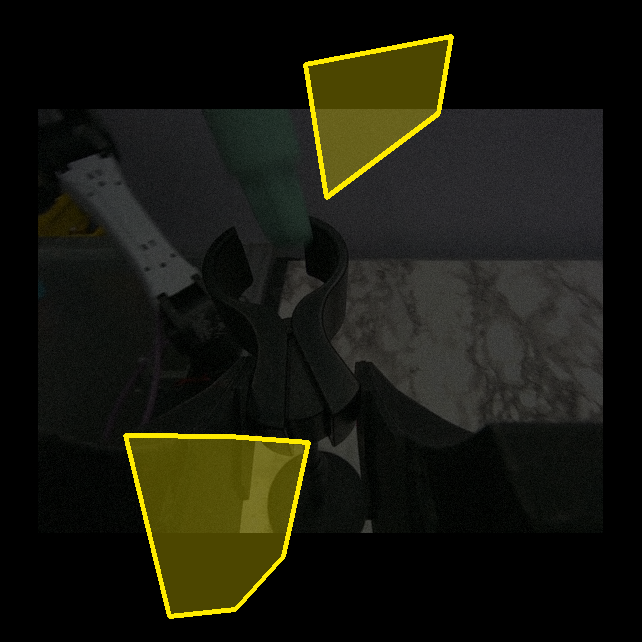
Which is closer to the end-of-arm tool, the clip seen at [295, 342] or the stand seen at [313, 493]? the clip
